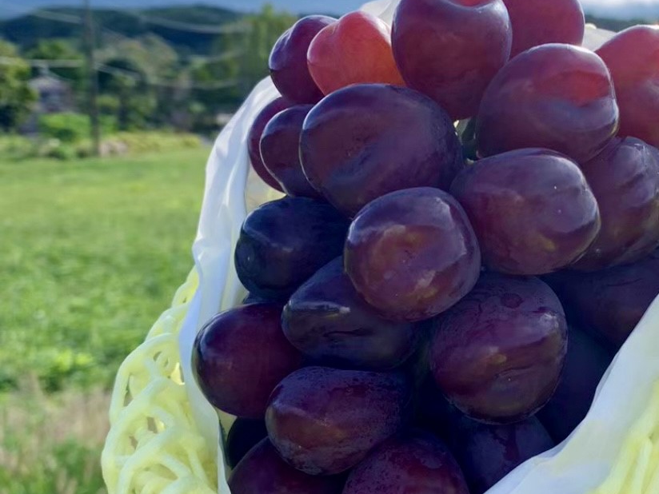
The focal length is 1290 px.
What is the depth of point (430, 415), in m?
0.286
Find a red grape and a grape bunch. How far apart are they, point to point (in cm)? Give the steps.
Red grape: at (377, 145), depth ≈ 27.4 cm
Grape bunch: at (436, 255), depth ≈ 25.9 cm
Offset in the image plane ≈ 2.6 cm
Depth offset = 27.4 - 25.9 = 1.5 cm
Distance = √(offset in the image plane² + depth offset²) = √(2.6² + 1.5²) = 3.0 cm
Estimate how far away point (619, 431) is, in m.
0.259
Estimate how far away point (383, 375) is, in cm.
27.5
